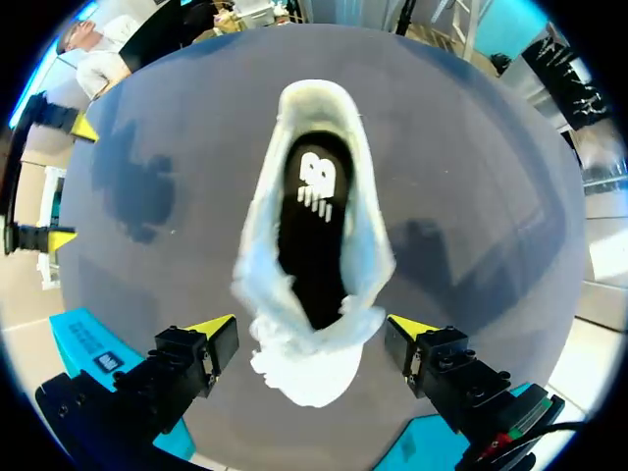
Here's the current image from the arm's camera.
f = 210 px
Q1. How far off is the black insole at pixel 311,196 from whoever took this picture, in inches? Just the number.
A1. 7.0

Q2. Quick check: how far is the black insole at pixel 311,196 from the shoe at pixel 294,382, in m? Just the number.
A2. 0.174

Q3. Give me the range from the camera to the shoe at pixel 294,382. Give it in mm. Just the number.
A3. 163

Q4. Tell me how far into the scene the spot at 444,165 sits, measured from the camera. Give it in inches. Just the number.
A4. 8.1

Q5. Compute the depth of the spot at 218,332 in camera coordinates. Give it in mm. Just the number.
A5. 79

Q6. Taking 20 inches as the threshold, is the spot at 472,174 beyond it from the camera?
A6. no

